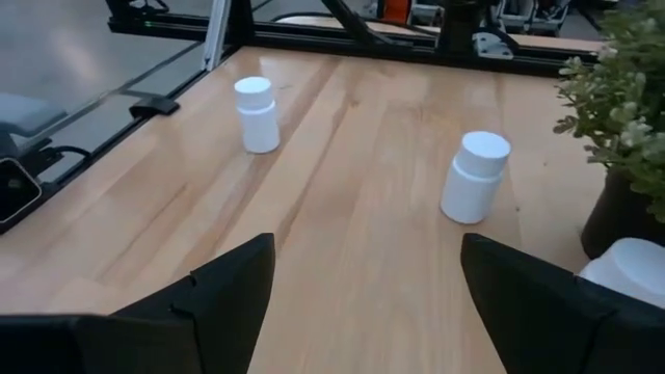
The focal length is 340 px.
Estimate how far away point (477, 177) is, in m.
0.26
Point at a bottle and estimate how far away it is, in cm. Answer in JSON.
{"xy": [475, 178], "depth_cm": 25.6}
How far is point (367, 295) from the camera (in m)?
0.24
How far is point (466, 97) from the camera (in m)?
0.46
